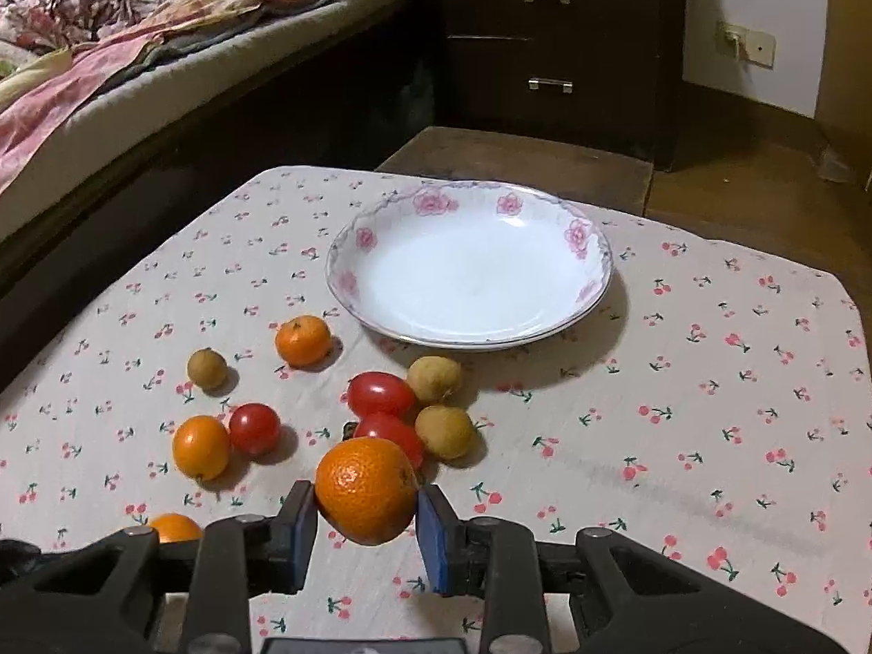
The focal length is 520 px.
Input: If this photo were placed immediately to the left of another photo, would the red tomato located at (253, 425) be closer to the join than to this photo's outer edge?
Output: no
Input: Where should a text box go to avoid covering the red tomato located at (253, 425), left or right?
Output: right
